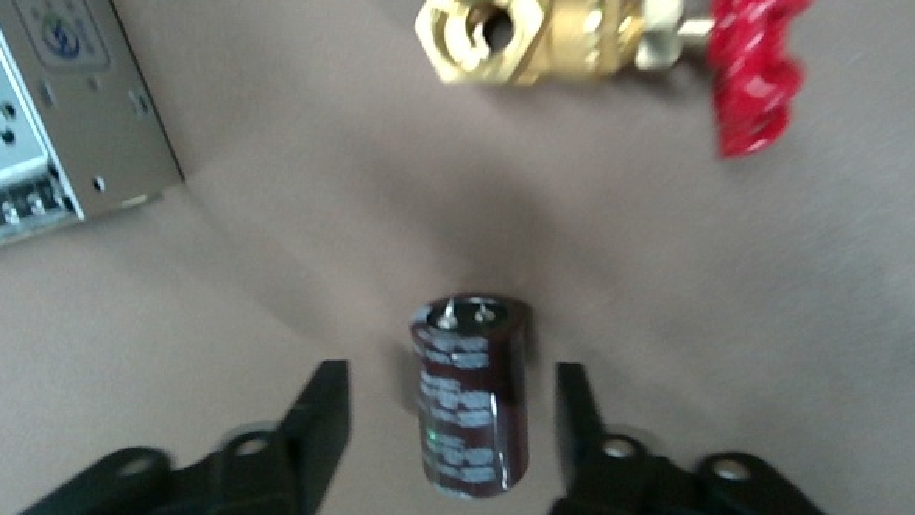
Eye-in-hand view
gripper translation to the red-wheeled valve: 0.035 m to the right / 0.095 m up / 0.032 m back.
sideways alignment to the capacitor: 0.006 m to the right.
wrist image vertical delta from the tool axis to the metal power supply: 0.099 m up.
